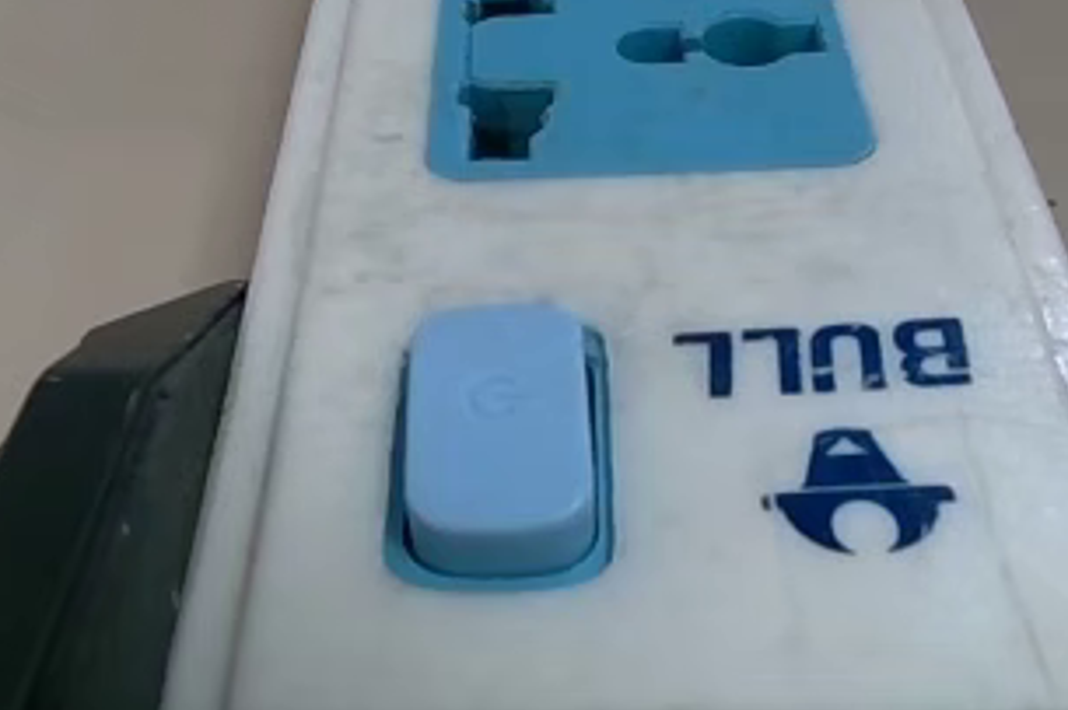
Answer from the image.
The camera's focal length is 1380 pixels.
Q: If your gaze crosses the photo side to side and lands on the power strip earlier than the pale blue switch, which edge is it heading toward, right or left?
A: left
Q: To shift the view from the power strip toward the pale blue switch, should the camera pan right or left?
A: left
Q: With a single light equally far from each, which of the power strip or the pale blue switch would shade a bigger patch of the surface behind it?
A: the power strip
